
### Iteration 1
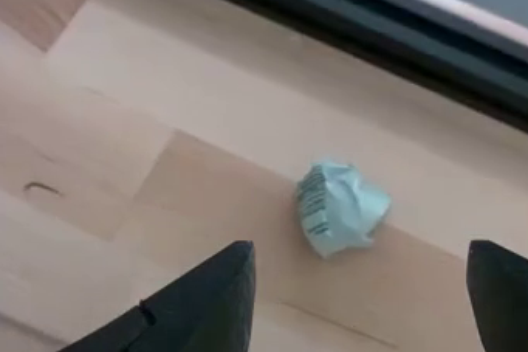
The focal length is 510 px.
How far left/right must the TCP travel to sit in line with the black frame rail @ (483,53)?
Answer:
Looks like 4.5cm right.

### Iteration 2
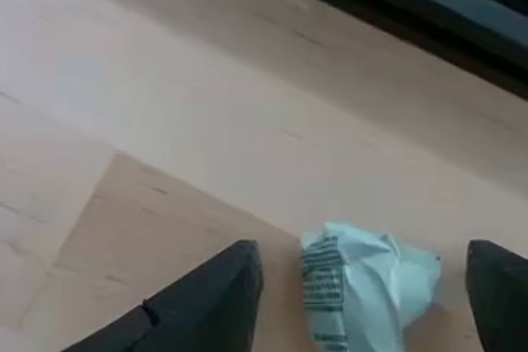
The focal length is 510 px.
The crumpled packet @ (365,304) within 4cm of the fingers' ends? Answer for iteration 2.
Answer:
Yes

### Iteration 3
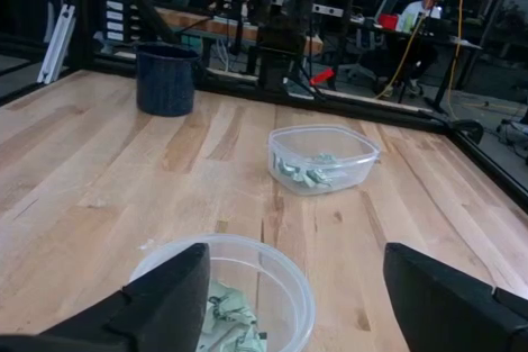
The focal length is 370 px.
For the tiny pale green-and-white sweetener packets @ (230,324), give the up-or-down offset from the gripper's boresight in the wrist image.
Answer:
The tiny pale green-and-white sweetener packets @ (230,324) is 10.2cm down.
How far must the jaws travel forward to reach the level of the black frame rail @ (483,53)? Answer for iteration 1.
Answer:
About 8.5cm, forward only.
